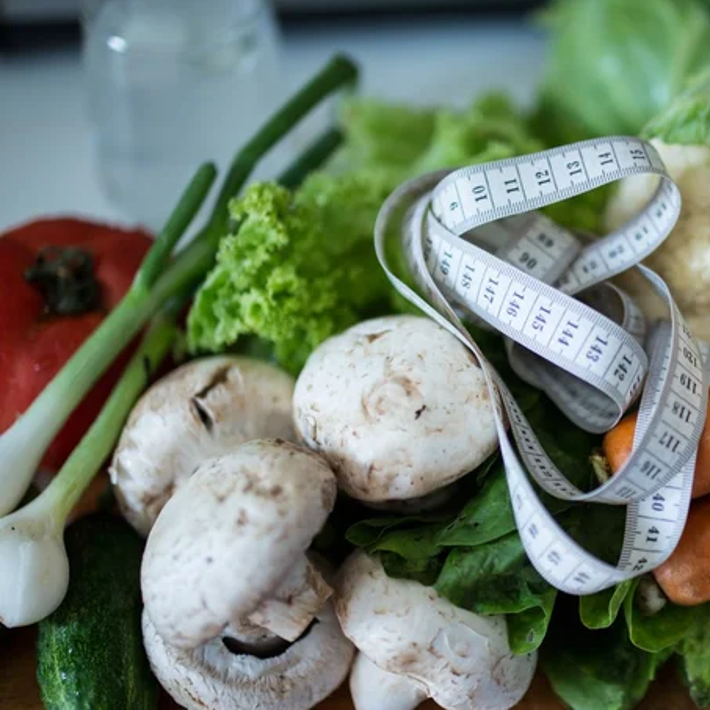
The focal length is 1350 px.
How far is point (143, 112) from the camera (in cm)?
58.7
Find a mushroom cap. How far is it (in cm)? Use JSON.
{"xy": [232, 538], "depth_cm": 38.5}
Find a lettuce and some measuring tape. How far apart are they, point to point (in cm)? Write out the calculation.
Lettuce: pixel (333, 229), depth ≈ 48.9 cm
Measuring tape: pixel (563, 337), depth ≈ 42.8 cm
Gap in the image plane ≈ 8.8 cm
Depth gap = 48.9 − 42.8 = 6.1 cm
Total distance = √(gap in the image plane² + depth gap²) = √(8.8² + 6.1²) = 10.7 cm
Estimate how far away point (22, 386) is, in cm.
45.7
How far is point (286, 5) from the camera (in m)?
0.675
